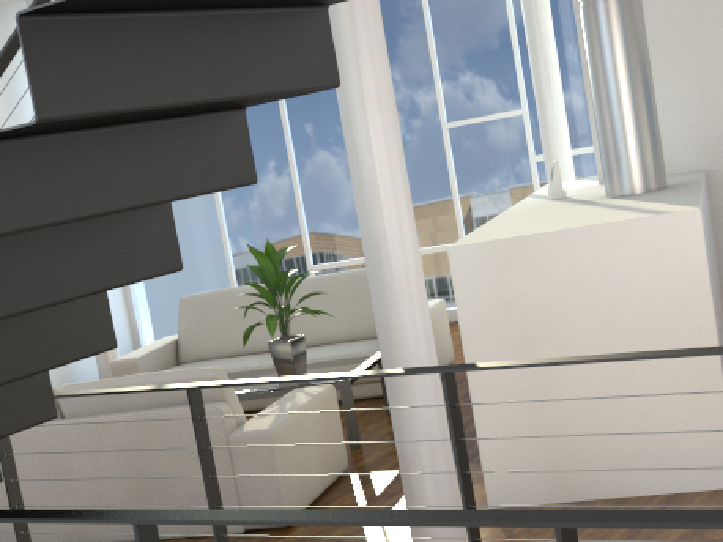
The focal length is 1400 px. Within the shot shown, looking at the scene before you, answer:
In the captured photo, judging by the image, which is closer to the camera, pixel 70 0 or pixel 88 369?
pixel 70 0

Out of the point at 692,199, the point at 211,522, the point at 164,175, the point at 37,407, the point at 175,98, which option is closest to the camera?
the point at 211,522

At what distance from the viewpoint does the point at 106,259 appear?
297 centimetres

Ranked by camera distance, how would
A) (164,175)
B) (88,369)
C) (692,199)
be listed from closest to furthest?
(164,175)
(692,199)
(88,369)

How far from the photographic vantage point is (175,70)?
8.02ft

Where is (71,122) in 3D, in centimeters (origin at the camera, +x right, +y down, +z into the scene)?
(-48, -25, 228)

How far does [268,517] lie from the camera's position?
198cm

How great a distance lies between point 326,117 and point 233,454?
4.70 metres

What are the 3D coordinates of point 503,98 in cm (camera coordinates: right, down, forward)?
(85, -104, 874)

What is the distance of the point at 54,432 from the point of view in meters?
4.74

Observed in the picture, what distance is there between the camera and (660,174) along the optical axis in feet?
17.3

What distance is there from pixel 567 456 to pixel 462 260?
687 mm

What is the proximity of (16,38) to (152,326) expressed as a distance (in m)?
6.29

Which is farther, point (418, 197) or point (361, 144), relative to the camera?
point (418, 197)

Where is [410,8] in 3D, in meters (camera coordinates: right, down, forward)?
(0.29, -1.61, 8.80)

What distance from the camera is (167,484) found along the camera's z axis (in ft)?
15.3

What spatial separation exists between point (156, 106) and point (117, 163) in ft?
0.99

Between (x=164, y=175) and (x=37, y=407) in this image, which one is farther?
(x=37, y=407)

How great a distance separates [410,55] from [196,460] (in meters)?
4.73

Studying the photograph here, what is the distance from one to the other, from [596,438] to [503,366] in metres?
1.54

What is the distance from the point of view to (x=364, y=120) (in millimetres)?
3675

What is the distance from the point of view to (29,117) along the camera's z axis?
848cm

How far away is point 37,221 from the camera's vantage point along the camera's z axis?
245cm
